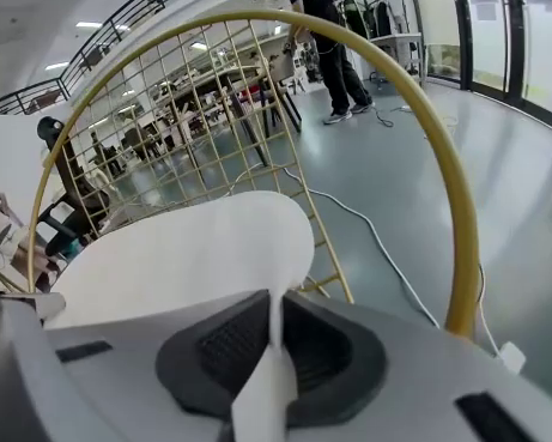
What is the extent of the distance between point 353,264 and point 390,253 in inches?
5.95

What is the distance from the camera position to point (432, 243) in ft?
1.863

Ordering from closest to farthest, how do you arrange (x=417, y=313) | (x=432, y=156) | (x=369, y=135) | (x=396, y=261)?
1. (x=417, y=313)
2. (x=396, y=261)
3. (x=432, y=156)
4. (x=369, y=135)

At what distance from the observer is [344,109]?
1.578m

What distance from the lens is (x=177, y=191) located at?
1.609 m

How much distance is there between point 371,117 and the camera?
4.742 feet

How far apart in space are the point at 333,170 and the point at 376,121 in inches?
33.23

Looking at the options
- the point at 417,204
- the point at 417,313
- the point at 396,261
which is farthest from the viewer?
the point at 417,204

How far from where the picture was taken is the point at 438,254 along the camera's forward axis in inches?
21.01

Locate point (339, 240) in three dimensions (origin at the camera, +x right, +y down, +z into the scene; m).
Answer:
(0.272, 0.085, 0.752)

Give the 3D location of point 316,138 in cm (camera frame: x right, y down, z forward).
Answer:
(35.8, -72.6, 147.4)

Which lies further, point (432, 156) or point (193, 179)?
point (193, 179)

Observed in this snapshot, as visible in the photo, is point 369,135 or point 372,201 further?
point 369,135

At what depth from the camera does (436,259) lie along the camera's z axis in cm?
52.7

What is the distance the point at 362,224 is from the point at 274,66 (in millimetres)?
1629

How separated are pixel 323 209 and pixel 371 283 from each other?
44.0cm

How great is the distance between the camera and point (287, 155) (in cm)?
139.2

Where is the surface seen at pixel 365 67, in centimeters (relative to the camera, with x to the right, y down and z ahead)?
(183.5, -311.7, 273.6)

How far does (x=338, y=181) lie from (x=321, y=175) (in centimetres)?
13.0

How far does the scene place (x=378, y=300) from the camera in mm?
535

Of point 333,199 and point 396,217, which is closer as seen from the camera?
point 396,217

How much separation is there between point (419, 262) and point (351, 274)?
26.0 centimetres

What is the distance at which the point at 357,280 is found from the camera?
0.607m
